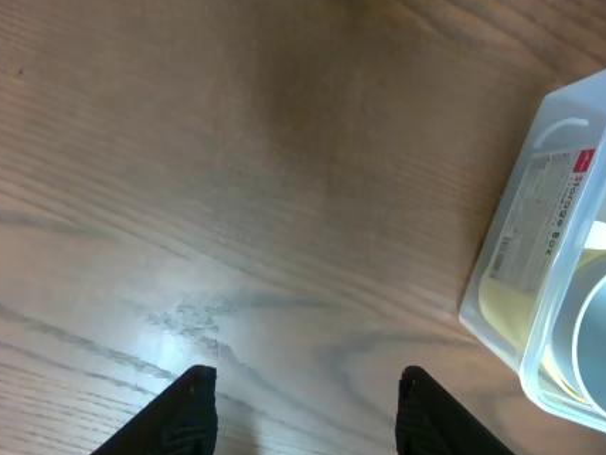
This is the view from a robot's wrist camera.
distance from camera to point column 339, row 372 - 301 mm
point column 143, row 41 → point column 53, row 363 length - 202 mm
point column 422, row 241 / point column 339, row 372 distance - 101 mm
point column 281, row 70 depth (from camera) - 279 mm
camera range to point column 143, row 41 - 269 mm
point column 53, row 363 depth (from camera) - 281 mm
